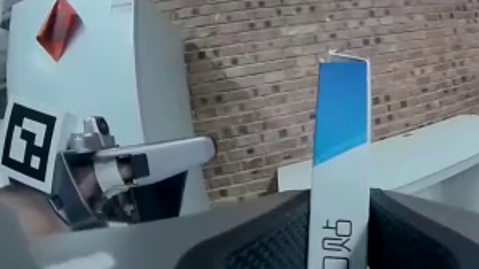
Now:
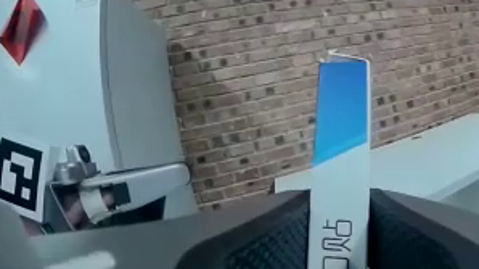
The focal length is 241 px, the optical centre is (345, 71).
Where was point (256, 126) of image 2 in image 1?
[262, 120]
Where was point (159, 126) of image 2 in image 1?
[178, 117]
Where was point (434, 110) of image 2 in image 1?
[426, 110]
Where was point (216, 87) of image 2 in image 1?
[227, 84]
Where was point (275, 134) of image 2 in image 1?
[279, 127]
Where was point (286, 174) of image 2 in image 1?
[288, 164]
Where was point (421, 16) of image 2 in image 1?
[418, 23]
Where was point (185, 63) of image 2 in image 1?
[199, 61]
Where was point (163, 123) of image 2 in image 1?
[180, 114]
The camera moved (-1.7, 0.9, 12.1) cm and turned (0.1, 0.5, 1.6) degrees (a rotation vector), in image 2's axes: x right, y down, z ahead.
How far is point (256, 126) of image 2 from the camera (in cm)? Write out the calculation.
Same point in image 1: (262, 120)
Lens distortion: small
Corrected for the turn = (262, 120) rotated by (-0.1, -0.5, -1.6) degrees = (261, 123)
Disparity in x = 261 - 256 = 5 px, too small to triangulate
Depth by eye: about 107.1 cm
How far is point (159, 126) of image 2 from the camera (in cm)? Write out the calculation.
Same point in image 1: (178, 117)
Lens distortion: too large to triangulate
Depth by eye: about 71.9 cm
